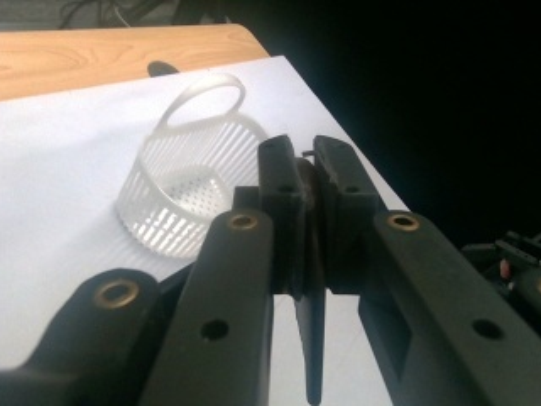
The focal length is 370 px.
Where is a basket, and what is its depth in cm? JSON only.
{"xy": [180, 185], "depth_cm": 38.1}
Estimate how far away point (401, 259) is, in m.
0.069
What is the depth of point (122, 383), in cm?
5.0
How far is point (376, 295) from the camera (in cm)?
8.3
